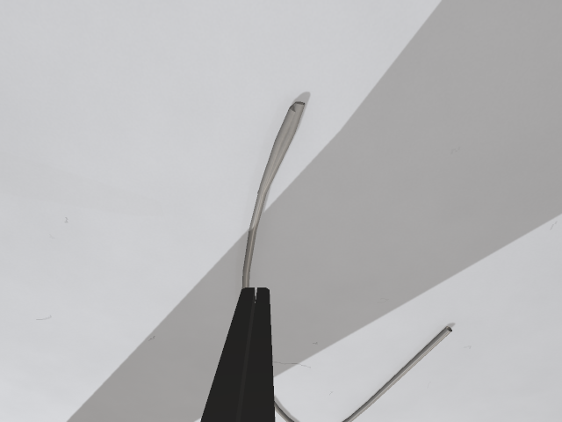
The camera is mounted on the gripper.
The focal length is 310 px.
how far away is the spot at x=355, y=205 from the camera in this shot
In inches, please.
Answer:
4.8 in.
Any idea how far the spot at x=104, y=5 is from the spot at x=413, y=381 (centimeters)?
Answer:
23.5 cm.
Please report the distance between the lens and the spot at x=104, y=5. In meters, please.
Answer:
0.086 m.
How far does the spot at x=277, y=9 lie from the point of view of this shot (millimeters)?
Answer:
86 mm.
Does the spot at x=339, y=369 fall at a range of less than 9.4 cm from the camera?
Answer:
No.
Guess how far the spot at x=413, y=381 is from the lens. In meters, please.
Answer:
0.194 m.
